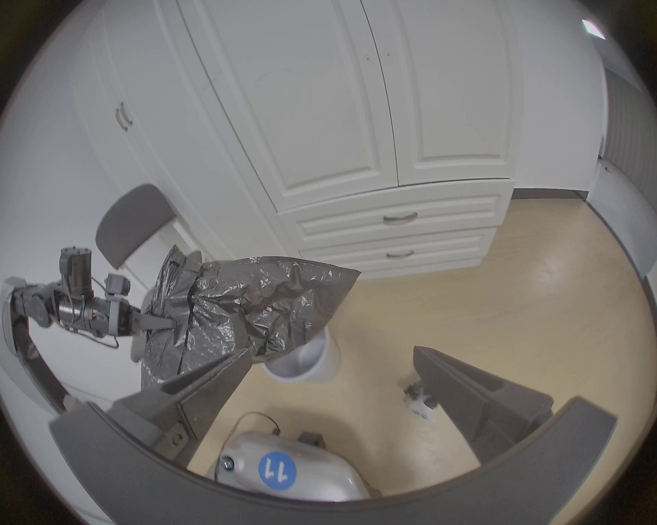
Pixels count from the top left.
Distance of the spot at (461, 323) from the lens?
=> 561 millimetres
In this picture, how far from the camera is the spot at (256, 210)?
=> 580 millimetres
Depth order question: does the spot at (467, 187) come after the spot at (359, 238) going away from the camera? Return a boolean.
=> False
